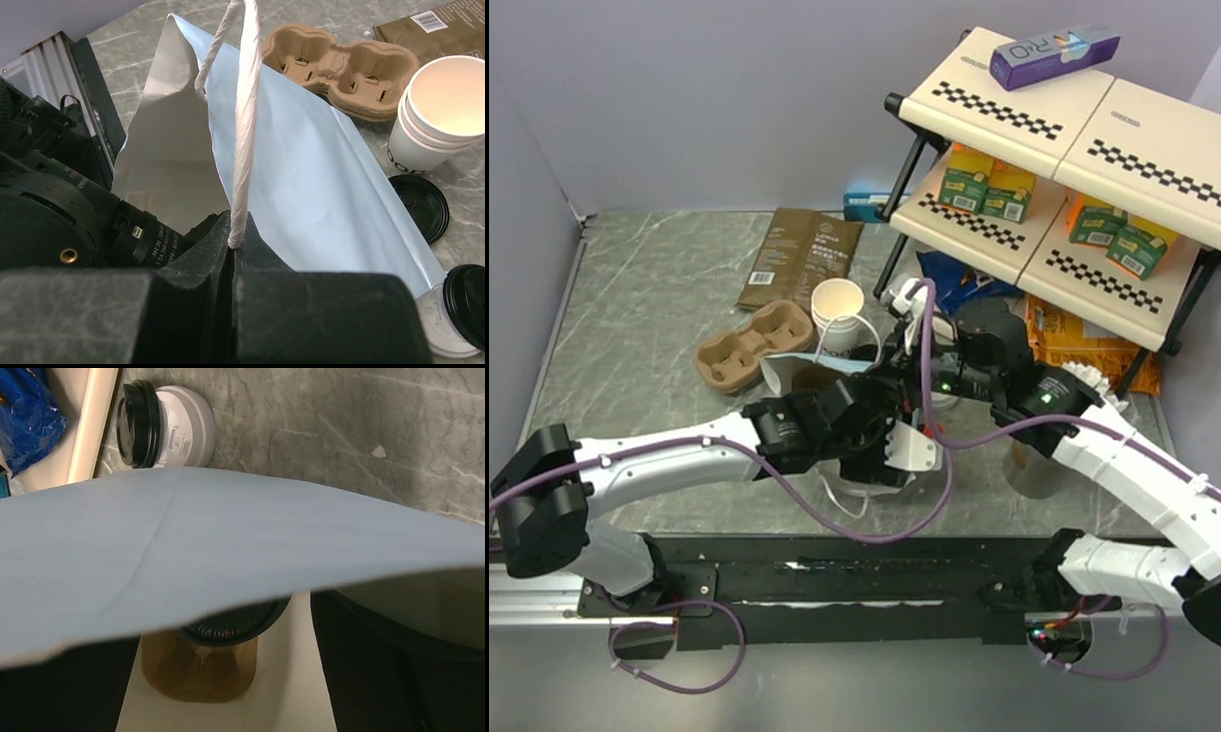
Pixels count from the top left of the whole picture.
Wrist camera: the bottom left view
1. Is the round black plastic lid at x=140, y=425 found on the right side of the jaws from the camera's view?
no
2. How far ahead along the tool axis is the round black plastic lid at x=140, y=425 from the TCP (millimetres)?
183
